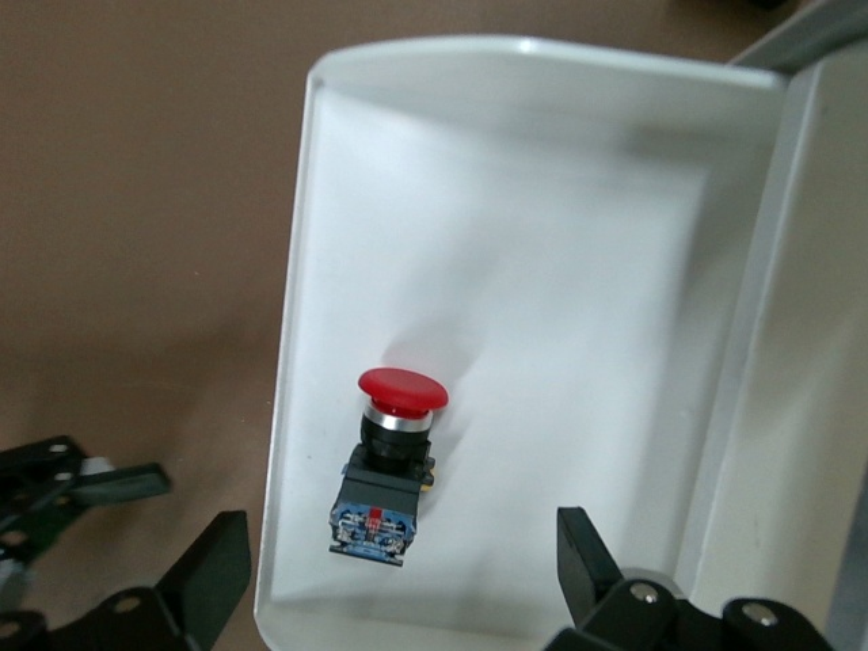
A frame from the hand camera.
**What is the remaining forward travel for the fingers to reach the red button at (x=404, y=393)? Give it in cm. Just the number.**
4.9

